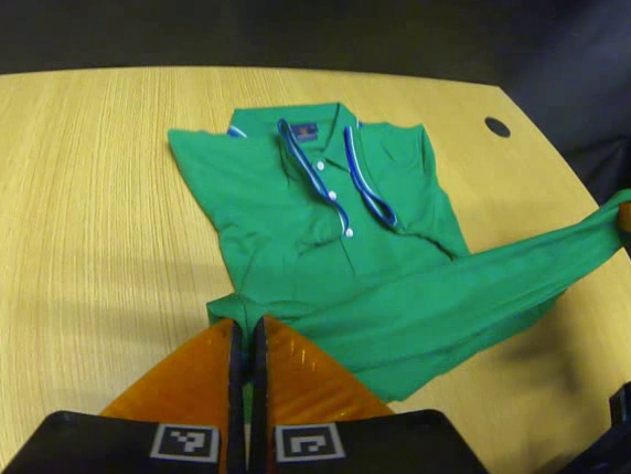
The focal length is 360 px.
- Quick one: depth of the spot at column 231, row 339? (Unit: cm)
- 12.3 cm
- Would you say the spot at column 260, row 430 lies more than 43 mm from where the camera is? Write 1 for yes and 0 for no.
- 1
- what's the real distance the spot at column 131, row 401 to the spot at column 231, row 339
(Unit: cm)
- 4.9 cm
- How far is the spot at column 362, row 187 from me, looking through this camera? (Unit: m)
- 0.307 m
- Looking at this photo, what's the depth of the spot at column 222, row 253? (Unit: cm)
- 24.9 cm
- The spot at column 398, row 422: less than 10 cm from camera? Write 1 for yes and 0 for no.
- 1
